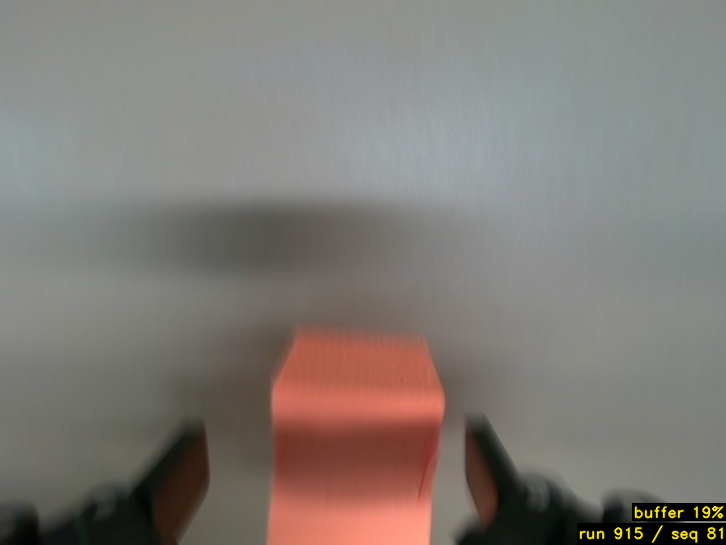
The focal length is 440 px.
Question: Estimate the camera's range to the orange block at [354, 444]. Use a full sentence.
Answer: The picture puts the orange block at [354, 444] at a depth of 0.156 meters.

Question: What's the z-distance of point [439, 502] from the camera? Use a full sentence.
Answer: Measured from the camera, point [439, 502] is 0.211 meters away.

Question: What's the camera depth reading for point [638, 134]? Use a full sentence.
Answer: Point [638, 134] sits 0.179 meters from the camera.

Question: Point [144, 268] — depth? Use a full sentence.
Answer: From where the picture was taken, point [144, 268] is about 0.189 meters away.

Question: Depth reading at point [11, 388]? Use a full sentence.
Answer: Looking through the camera, point [11, 388] is about 0.200 meters away.

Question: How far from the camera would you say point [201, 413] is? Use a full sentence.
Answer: The camera sees point [201, 413] at a depth of 0.204 meters.

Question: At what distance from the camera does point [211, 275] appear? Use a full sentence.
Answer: Point [211, 275] is at a depth of 0.190 meters.

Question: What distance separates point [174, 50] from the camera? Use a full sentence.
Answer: The distance from the camera to point [174, 50] is 0.174 meters.

